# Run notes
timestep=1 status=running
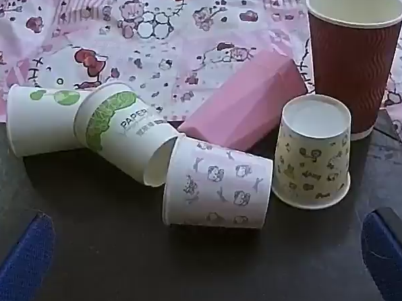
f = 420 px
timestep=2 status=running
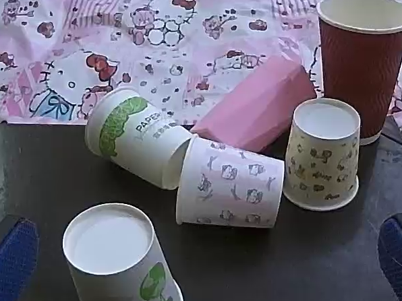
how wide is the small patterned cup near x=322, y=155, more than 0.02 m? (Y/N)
Y.
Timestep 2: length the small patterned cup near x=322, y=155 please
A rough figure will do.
Probably 0.09 m.
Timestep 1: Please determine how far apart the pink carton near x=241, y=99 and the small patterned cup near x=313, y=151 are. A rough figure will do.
Looks like 0.09 m.
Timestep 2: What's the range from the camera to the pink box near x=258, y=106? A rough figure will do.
Around 0.36 m.
